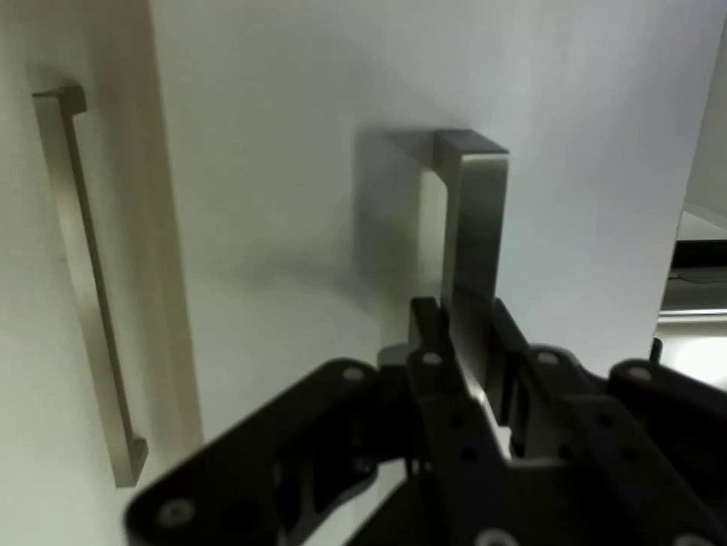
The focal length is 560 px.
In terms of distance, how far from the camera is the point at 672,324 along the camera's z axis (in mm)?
914

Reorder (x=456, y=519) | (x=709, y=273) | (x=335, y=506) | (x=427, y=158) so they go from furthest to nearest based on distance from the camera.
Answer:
(x=709, y=273), (x=427, y=158), (x=335, y=506), (x=456, y=519)

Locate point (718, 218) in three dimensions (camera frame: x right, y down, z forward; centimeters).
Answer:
(56.8, -8.8, 90.3)

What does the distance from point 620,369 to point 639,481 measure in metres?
0.043

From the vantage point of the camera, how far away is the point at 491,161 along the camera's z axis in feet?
0.461

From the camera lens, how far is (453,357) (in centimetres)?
12.9

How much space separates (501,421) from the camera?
14.2 cm

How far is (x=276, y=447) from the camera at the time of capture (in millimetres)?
96

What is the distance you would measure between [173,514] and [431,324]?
8.4 cm

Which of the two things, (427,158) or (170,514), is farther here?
(427,158)

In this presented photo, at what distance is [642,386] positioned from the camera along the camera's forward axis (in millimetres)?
116

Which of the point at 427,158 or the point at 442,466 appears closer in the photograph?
the point at 442,466

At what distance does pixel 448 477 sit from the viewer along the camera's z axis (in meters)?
0.082

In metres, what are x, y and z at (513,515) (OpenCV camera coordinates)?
(0.020, 0.032, 0.075)

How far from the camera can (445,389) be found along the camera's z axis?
11.6 cm

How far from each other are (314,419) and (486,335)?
0.066m

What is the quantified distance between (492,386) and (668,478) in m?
0.065

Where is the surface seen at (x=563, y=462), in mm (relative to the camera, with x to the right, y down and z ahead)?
(35, 33, 97)

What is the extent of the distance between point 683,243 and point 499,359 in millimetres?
1077

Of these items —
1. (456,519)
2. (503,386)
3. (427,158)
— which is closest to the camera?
(456,519)

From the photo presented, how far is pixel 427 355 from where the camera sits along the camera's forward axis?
0.128 m

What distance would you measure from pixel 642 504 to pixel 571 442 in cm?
1.9

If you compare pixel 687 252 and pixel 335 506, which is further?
pixel 687 252
